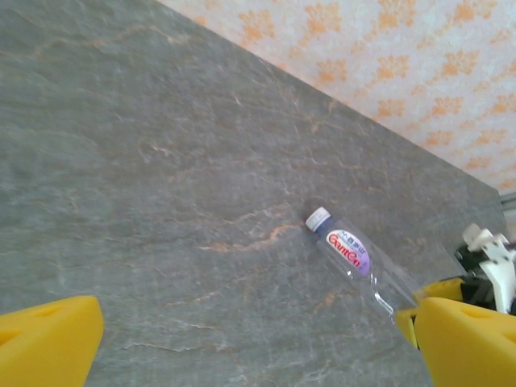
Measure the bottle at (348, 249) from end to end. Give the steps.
True span ~ 15.3 cm
Opposite edges: (312, 213), (407, 308)
Span in pixels = sqrt((407 - 312)**2 + (308 - 213)**2) = 134 px
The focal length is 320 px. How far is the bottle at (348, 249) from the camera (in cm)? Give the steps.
Distance from the camera = focal length * true span / span in pixels = 320 * 15.3 / 134 = 36.5 cm
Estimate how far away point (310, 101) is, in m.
0.521
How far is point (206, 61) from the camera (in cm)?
43.6
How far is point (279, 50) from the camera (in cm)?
49.0
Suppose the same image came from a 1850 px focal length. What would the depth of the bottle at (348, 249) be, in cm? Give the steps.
Distance from the camera = focal length * true span / span in pixels = 1850 * 15.3 / 134 = 211.2 cm
